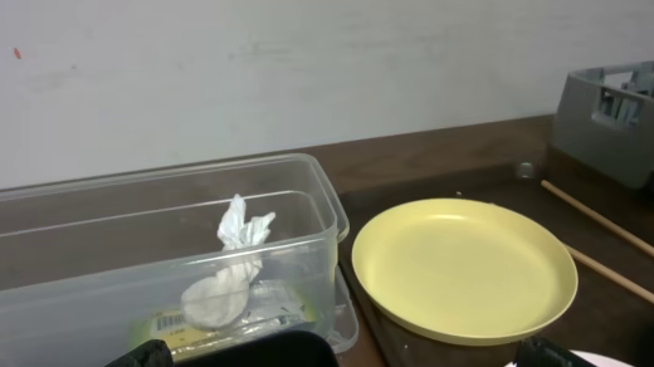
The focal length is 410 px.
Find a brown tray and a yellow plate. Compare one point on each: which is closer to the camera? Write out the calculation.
Brown tray: at (611, 326), depth ≈ 30.4 cm
Yellow plate: at (467, 272), depth ≈ 35.8 cm
Comparison: 30.4 < 35.8
Closer: brown tray
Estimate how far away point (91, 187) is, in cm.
31.1
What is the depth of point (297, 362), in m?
0.263
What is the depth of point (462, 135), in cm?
63.2
